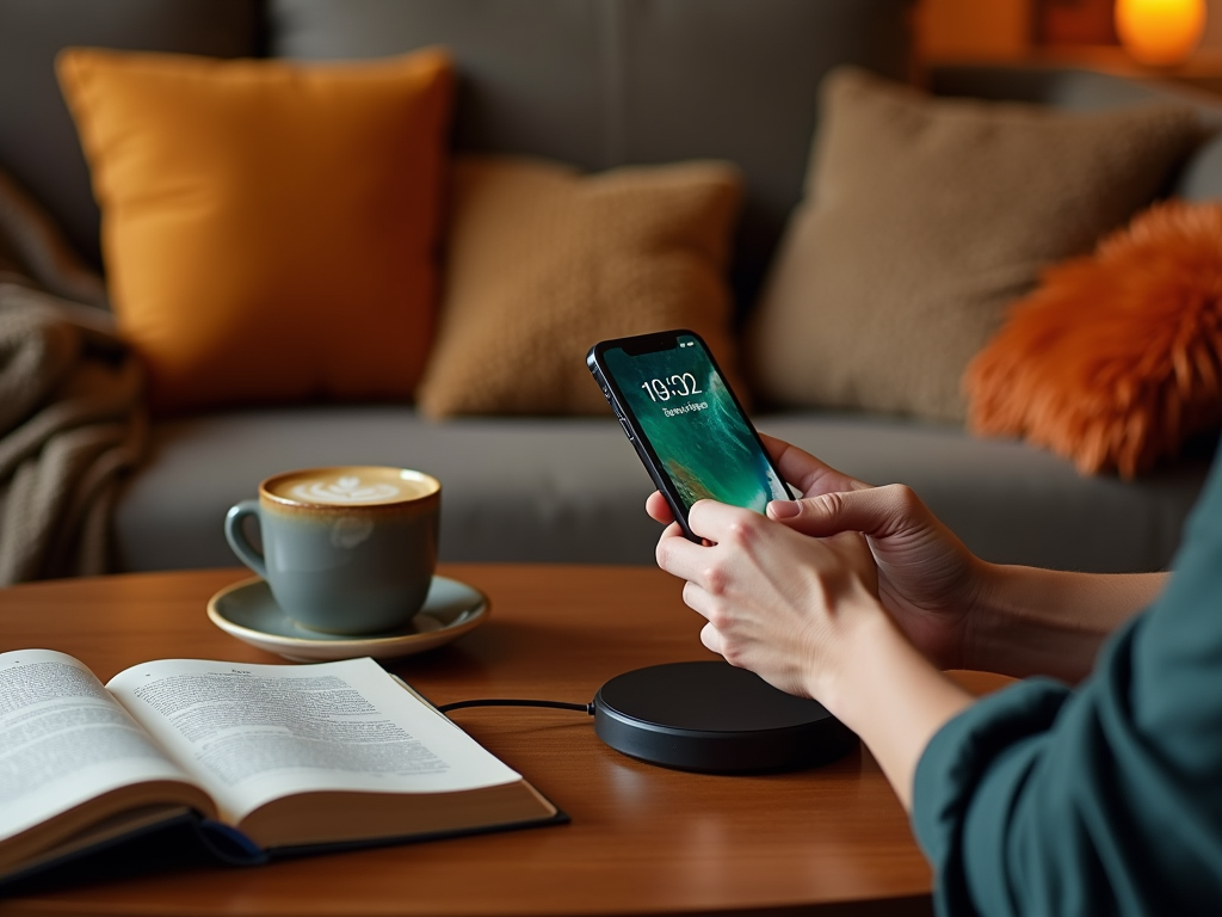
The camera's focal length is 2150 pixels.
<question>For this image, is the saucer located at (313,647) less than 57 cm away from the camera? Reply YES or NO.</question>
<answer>NO</answer>
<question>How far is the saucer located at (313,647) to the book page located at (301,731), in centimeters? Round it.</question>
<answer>17 cm</answer>
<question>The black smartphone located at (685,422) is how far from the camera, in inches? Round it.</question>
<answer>45 in</answer>
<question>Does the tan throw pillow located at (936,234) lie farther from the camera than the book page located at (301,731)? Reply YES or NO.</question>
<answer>YES</answer>
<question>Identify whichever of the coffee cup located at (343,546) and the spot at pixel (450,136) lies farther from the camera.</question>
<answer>the spot at pixel (450,136)</answer>
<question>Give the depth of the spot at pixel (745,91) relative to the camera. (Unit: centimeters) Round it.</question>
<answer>227 cm</answer>
